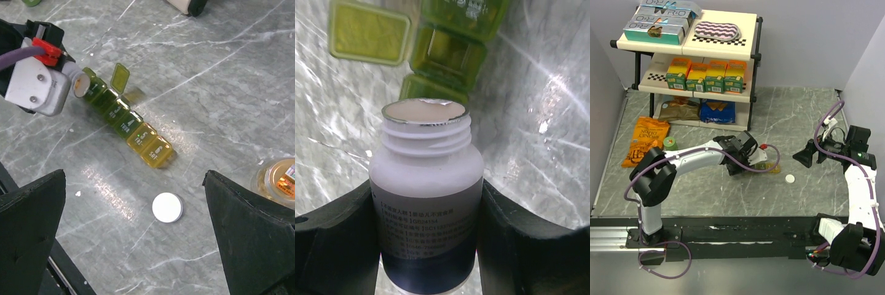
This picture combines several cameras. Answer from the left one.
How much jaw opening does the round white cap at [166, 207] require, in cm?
4.1 cm
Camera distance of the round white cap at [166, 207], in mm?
318 mm
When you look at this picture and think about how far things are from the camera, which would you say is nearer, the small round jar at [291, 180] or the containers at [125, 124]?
the small round jar
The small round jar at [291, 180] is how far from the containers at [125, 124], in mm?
218 mm
